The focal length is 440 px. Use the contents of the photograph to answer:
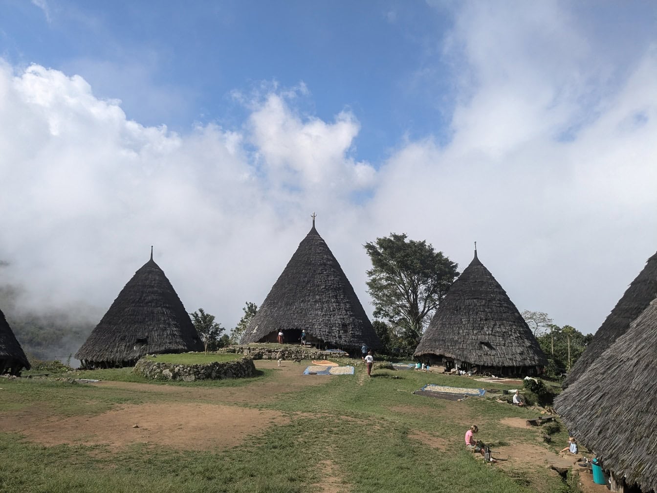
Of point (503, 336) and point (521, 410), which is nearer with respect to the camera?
point (521, 410)

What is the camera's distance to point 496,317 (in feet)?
80.6

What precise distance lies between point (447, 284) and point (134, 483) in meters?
33.2

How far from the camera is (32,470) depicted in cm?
691

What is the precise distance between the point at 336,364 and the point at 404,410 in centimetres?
850

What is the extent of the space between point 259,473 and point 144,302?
22.2 m

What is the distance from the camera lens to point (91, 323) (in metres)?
67.8

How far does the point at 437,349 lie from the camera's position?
24078mm

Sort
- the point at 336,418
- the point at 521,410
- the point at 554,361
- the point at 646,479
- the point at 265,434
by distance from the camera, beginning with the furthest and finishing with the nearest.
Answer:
1. the point at 554,361
2. the point at 521,410
3. the point at 336,418
4. the point at 265,434
5. the point at 646,479

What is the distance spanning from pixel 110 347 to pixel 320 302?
1245 cm

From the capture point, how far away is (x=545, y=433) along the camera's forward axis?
12.4m

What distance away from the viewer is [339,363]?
22844mm

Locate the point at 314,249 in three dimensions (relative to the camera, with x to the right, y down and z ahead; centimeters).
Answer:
(-102, 20, 3238)

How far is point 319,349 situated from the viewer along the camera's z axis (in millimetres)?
26016

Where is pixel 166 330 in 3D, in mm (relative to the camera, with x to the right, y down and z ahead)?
(-9644, 5004, 26500)

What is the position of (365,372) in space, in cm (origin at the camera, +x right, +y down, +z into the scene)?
(172, 581, 2042)

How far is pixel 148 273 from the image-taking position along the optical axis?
29859 millimetres

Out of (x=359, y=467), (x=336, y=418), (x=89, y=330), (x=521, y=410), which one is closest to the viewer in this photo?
(x=359, y=467)

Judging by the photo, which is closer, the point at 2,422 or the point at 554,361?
the point at 2,422

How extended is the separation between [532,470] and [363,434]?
146 inches

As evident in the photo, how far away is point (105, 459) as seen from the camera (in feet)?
25.9

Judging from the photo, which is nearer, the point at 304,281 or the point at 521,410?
the point at 521,410

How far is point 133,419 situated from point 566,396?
1004 centimetres
